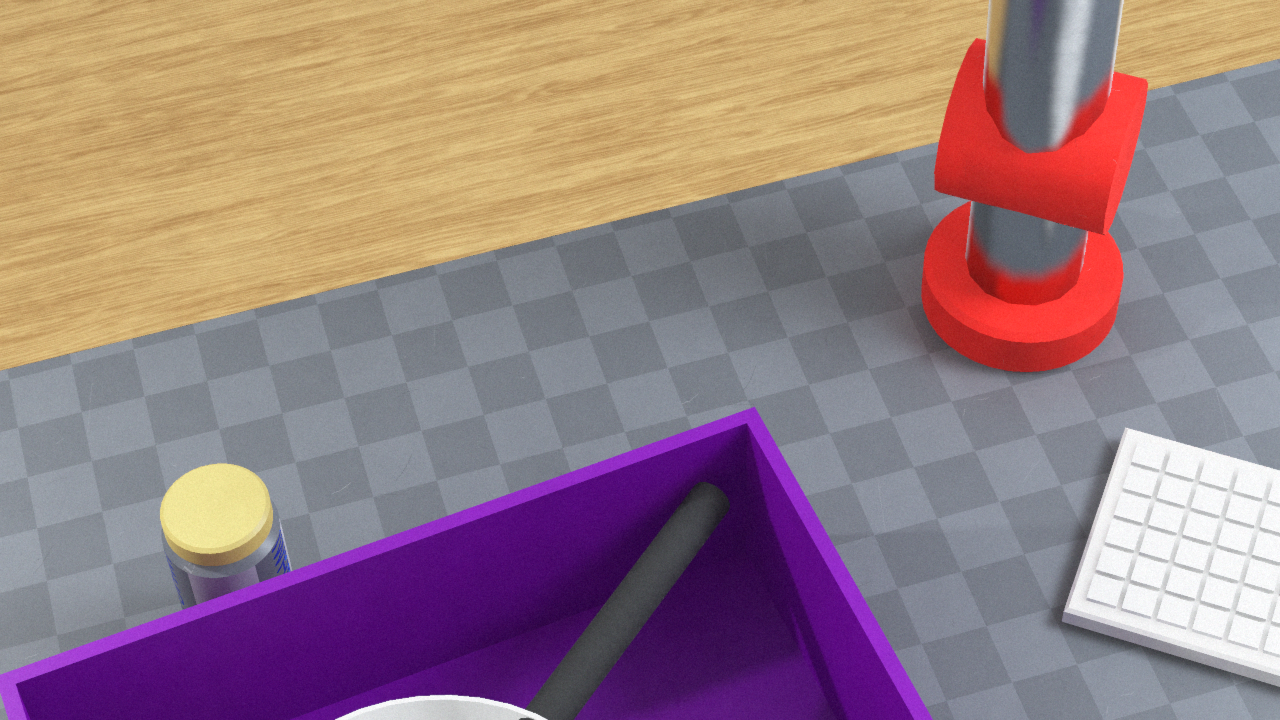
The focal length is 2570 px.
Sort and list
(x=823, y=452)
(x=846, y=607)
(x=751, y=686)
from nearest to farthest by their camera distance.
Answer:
(x=846, y=607), (x=751, y=686), (x=823, y=452)

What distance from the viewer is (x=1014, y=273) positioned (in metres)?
1.450

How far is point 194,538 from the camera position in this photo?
4.194 feet

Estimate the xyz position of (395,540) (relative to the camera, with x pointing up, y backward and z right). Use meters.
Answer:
(-0.090, -1.277, -0.121)

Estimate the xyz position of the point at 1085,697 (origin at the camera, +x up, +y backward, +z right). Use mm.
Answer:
(-177, -1349, 234)

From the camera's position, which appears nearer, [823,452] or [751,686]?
[751,686]

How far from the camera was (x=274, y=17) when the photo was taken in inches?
107.17

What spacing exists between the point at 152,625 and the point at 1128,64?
163.6cm

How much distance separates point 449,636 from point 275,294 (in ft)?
3.863

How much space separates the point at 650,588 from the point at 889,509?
19.7 centimetres

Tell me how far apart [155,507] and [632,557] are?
0.279 metres

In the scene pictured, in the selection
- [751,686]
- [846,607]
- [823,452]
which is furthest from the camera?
[823,452]

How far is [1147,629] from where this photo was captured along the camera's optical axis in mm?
1357

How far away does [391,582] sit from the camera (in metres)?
1.295

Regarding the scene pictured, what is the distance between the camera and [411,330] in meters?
1.516

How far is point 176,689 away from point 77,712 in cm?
5.0

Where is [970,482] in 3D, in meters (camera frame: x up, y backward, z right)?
(-0.068, -1.436, 0.185)

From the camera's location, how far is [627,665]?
1.365 meters

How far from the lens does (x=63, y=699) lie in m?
1.257

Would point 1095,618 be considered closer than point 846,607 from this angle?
No

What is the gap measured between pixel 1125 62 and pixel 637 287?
1.250 m

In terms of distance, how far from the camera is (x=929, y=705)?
1348 mm

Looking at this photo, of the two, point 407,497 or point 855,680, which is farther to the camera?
point 407,497
